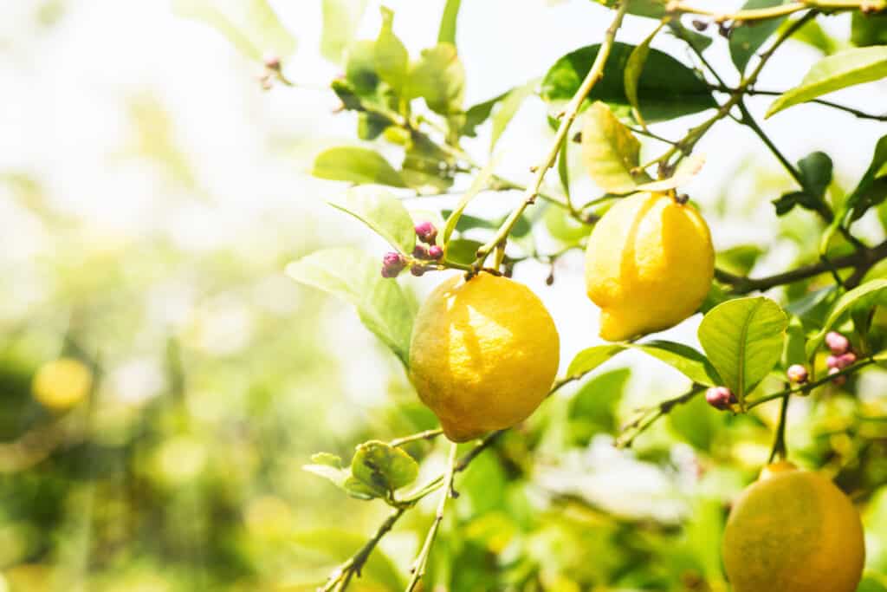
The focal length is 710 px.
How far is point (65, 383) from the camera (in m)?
2.814
